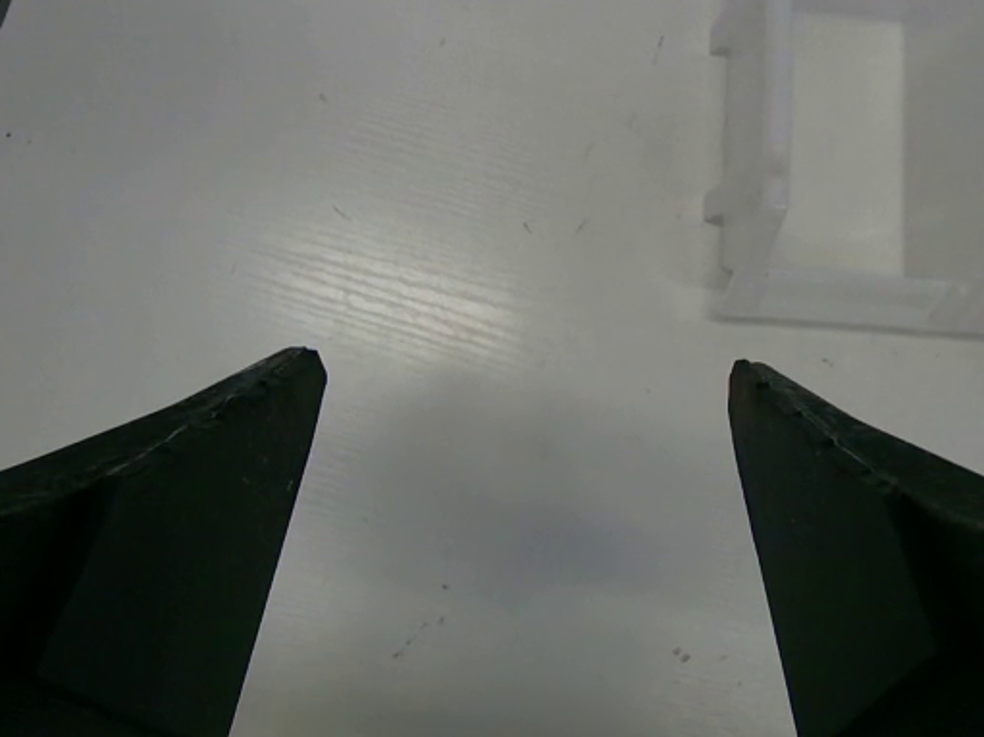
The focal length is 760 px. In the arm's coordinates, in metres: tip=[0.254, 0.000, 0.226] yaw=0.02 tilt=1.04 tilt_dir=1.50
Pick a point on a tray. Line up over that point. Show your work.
Tray: pixel (842, 108)
Going straight down, the gripper lands at: (472, 388)
Error right in the image ≈ 0.190 m
Error up in the image ≈ 0.147 m
Image right, in the arm's axes = (cos(yaw), sin(yaw)) = (cos(0.02), sin(0.02)) = (1.000, 0.020)
Image up, in the arm's axes = (-sin(yaw), cos(yaw)) = (-0.020, 1.000)
Move = error right × image right + error up × image up = 0.190 × (1.000, 0.020) + 0.147 × (-0.020, 1.000) = (0.187, 0.151) m
Goal = tip + move = (0.254, 0.000) + (0.187, 0.151) = (0.441, 0.151) m
Distance to move = √(0.187² + 0.151²) = 0.240 m
Lined up before moving (within 0.02 m)? 0.240 ≥ 0.02, so no
